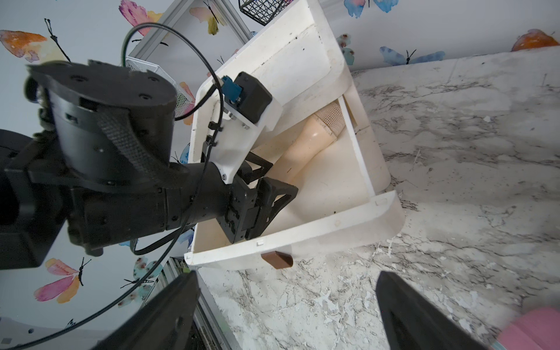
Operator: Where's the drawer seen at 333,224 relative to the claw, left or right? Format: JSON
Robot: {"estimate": "right"}
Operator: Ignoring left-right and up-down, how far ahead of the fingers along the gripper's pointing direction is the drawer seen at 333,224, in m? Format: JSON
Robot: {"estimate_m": 0.066}
